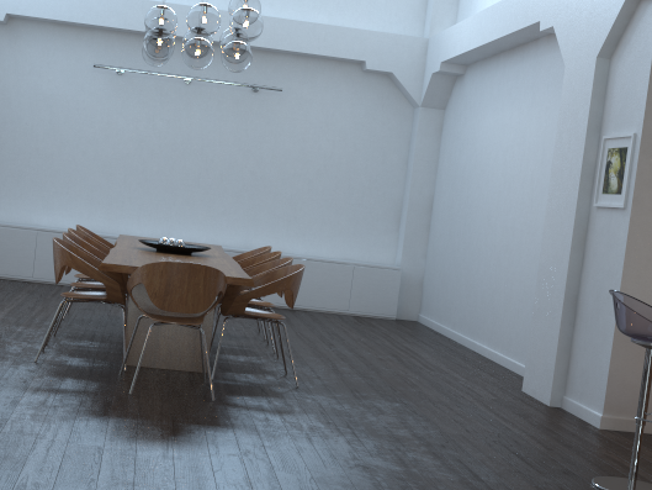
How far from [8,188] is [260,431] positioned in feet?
25.2

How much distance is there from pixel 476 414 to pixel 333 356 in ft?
7.13

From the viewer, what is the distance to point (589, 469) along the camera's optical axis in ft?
19.9

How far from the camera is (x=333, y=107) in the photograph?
13226 mm

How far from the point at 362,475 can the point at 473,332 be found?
19.3 ft

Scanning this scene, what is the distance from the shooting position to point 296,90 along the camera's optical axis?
43.1 ft

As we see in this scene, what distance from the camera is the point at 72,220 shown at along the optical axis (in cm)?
1281

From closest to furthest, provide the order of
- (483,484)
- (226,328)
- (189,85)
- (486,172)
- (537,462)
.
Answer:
1. (483,484)
2. (537,462)
3. (226,328)
4. (486,172)
5. (189,85)

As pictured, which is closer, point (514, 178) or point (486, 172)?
point (514, 178)

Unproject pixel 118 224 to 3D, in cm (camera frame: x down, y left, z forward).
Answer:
(-25, 246, 1291)

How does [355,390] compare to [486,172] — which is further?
[486,172]

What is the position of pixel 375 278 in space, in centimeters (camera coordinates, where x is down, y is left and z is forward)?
(39, -58, 1296)

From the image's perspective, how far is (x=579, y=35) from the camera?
8.32 metres

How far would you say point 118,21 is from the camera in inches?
491

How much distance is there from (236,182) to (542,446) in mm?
7222

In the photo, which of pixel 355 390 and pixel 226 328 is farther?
pixel 226 328

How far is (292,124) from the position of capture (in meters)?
13.2

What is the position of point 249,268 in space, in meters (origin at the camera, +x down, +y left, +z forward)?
(0.19, 0.63, 8.94)

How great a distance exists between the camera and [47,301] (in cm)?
1067

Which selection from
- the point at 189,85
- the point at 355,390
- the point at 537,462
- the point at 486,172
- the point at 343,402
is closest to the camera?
the point at 537,462

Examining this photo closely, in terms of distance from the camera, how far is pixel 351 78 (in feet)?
43.5

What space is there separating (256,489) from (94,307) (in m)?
6.19

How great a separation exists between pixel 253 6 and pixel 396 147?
223 inches
